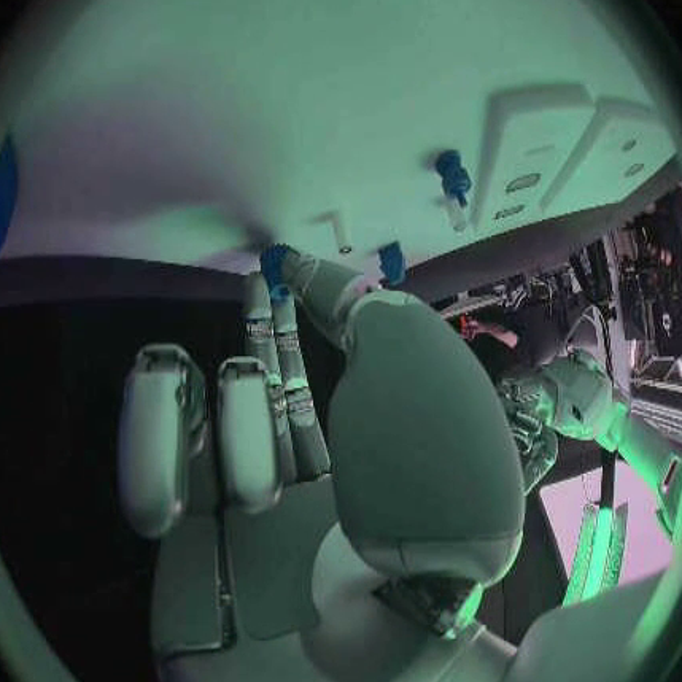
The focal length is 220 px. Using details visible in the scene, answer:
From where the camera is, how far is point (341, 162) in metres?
0.08

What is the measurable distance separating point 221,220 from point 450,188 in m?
0.11

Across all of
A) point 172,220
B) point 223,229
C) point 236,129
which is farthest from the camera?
point 223,229

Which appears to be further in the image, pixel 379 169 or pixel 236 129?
pixel 379 169

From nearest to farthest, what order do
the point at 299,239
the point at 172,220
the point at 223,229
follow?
the point at 172,220, the point at 223,229, the point at 299,239

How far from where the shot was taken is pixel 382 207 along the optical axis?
11.7cm

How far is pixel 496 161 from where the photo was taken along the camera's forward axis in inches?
2.98

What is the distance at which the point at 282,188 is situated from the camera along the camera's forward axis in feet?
0.27

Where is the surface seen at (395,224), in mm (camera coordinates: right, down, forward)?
(38, -65, 140)

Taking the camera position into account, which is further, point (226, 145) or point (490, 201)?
point (490, 201)

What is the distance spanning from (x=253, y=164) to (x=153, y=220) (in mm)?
48

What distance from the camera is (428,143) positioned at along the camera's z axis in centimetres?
7.5

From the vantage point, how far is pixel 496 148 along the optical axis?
69 millimetres

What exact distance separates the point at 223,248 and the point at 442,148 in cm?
11.9

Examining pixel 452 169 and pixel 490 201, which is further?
pixel 490 201

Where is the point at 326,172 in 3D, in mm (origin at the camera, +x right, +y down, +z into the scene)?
(-6, -58, 82)

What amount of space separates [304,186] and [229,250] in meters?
0.06

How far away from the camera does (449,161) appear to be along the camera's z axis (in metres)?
0.08

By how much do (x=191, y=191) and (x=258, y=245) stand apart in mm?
54

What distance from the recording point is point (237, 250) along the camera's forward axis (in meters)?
0.11

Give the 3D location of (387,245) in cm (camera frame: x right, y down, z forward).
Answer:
(3.8, -6.3, 16.8)

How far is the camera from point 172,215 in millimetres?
69

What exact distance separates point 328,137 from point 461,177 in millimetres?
63
